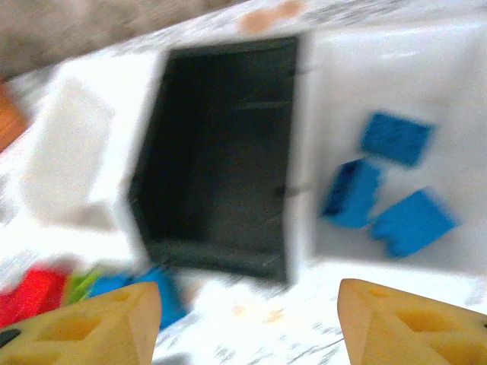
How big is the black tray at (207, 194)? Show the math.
True size ≈ 18.0 cm
Edges: (206, 268), (217, 46)
Apparent size = √((217 − 206)² + (268 − 46)²) = 222 px
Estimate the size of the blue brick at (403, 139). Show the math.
True size ≈ 4.6 cm
Edges: (366, 127), (425, 147)
Apparent size = √((425 − 366)² + (147 − 127)²) = 62 px
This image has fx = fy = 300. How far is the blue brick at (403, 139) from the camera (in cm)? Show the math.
Depth = focal length × true size / apparent size = 300 × 4.6 / 62 = 22.3 cm
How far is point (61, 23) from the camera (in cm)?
38.7
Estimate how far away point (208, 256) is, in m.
0.221
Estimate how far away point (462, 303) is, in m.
0.200
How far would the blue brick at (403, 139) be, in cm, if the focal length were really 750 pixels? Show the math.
Depth = focal length × true size / apparent size = 750 × 4.6 / 62 = 55.6 cm
